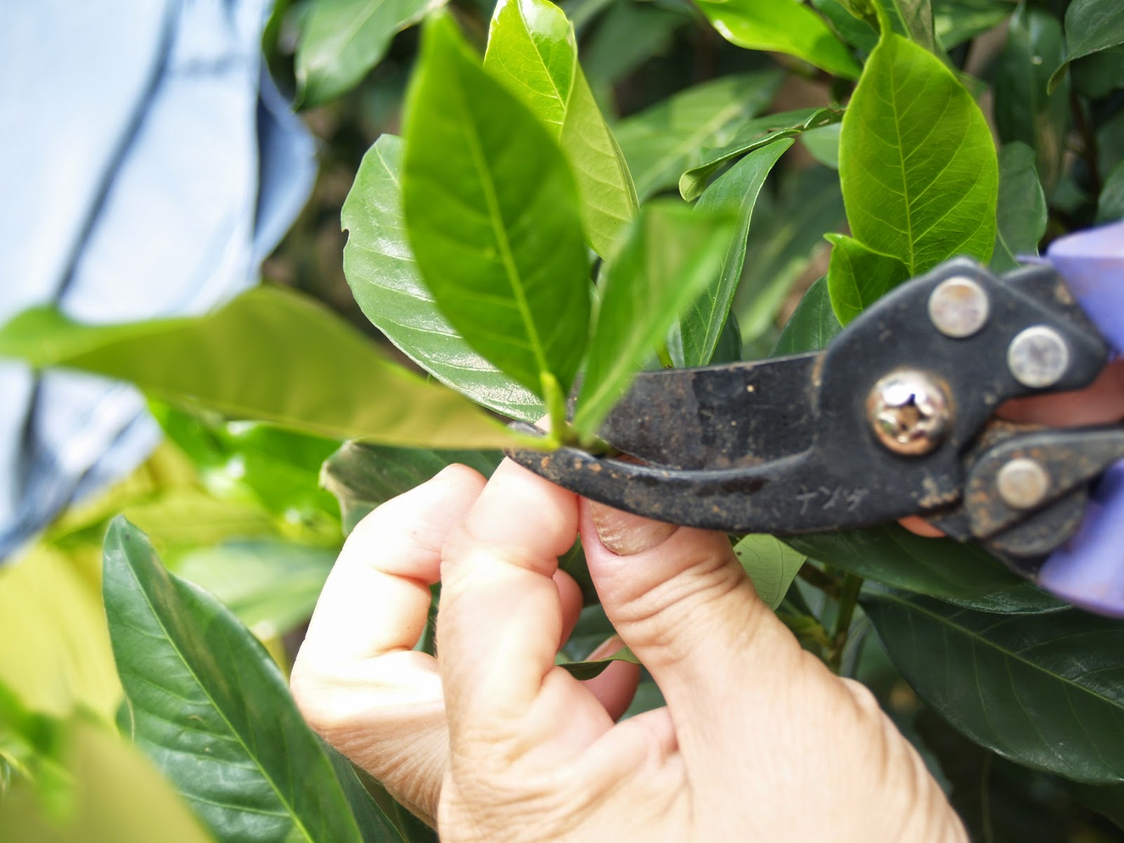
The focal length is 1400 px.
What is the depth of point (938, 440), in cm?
23.4
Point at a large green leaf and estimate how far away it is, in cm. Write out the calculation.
Position in the image: (494, 217)
Opposite edges: (430, 22), (554, 396)
Apparent size = √((554 − 430)² + (396 − 22)²) = 394 px
Actual size ≈ 5.8 cm
Depth = focal length × actual size / apparent size = 1400 × 5.8 / 394 = 20.6 cm
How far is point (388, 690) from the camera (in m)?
0.274
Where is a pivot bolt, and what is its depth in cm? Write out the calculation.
Position in the image: (908, 412)
Opposite edges: (891, 372), (926, 453)
Apparent size = √((926 − 891)² + (453 − 372)²) = 88 px
Actual size ≈ 1.5 cm
Depth = focal length × actual size / apparent size = 1400 × 1.5 / 88 = 23.9 cm
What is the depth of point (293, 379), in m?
0.196
